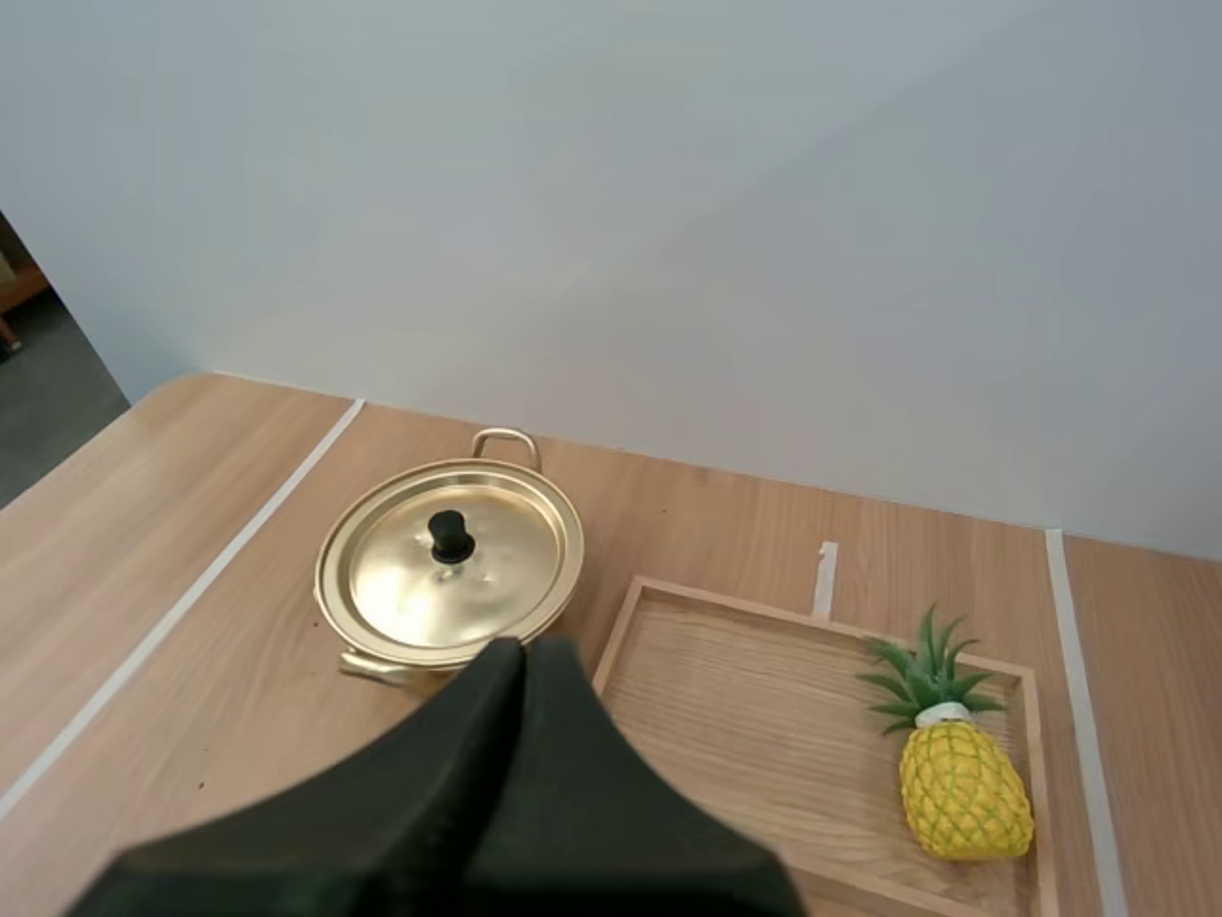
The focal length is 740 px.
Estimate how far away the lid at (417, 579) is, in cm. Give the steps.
Actual size ~ 16.6 cm
Edge pixels: (332, 623), (569, 503)
Size in the image = sqrt((569 - 332)**2 + (623 - 503)**2) = 266 px
Depth = focal length * actual size / size in the image = 740 * 16.6 / 266 = 46.2 cm
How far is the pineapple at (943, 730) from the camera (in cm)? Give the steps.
Actual size ~ 10.8 cm
Edge pixels: (917, 651), (985, 858)
Size in the image = sqrt((985 - 917)**2 + (858 - 651)**2) = 218 px
Depth = focal length * actual size / size in the image = 740 * 10.8 / 218 = 36.7 cm
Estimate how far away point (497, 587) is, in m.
0.455
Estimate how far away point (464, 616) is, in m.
0.442
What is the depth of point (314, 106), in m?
0.517
